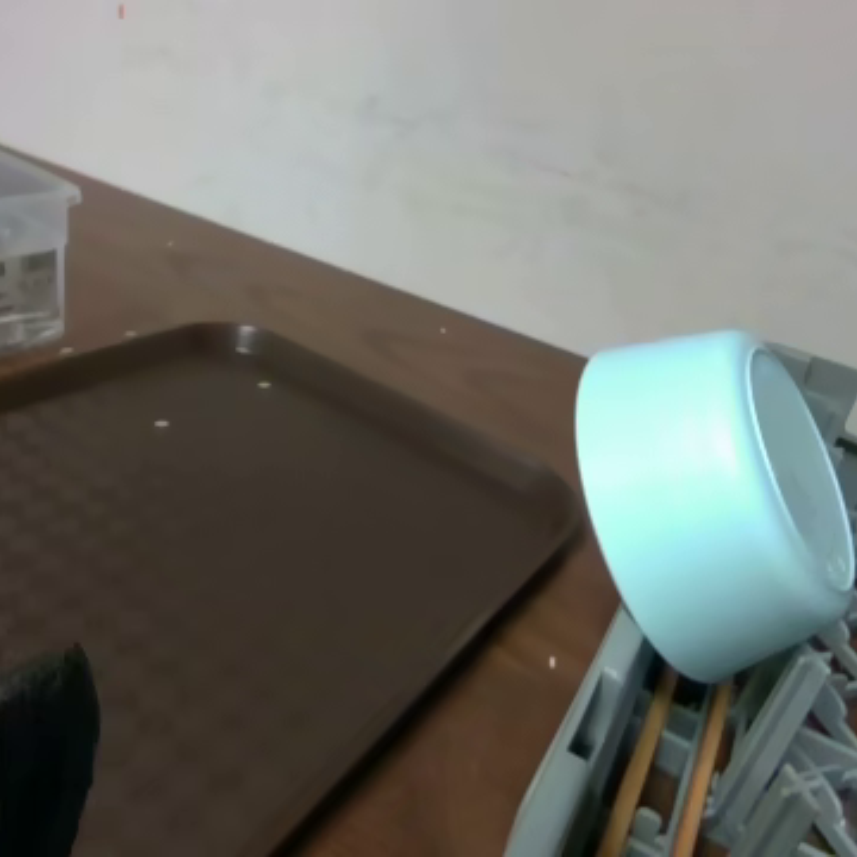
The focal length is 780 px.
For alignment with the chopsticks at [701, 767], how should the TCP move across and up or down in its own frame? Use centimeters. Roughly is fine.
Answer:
7 cm right, 16 cm down
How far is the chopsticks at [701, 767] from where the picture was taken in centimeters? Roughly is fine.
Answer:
28 cm
